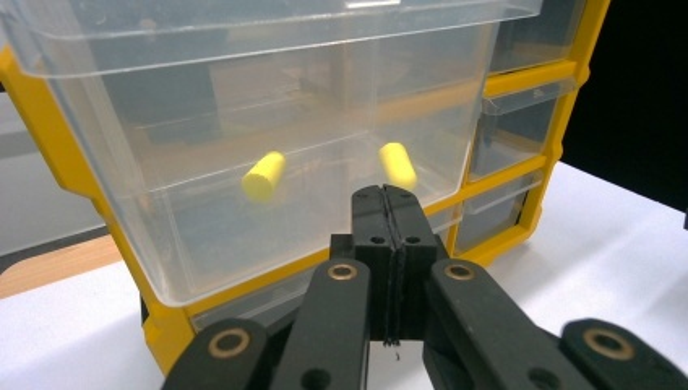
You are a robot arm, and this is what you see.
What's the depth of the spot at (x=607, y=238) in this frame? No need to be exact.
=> Seen from the camera, the spot at (x=607, y=238) lies at a depth of 44 centimeters.
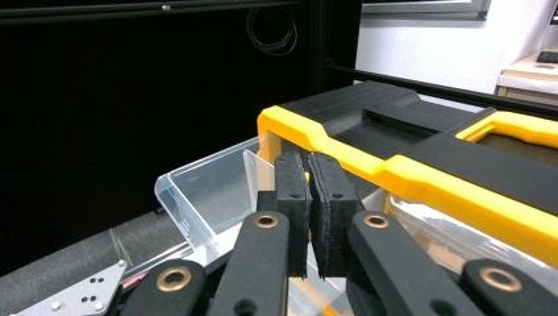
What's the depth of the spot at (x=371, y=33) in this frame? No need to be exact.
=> Seen from the camera, the spot at (x=371, y=33) lies at a depth of 149 centimeters.
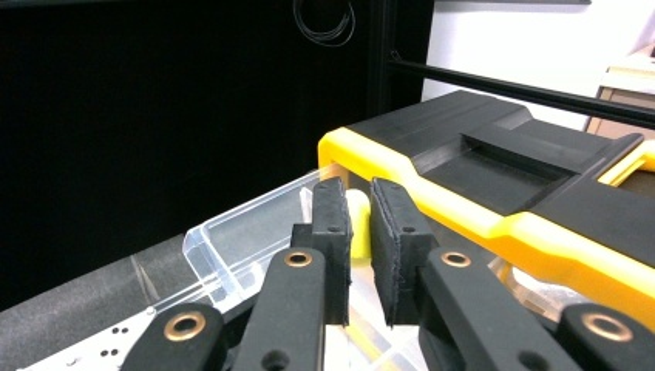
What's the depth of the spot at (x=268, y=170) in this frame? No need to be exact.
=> Seen from the camera, the spot at (x=268, y=170) lies at a depth of 154 centimeters.
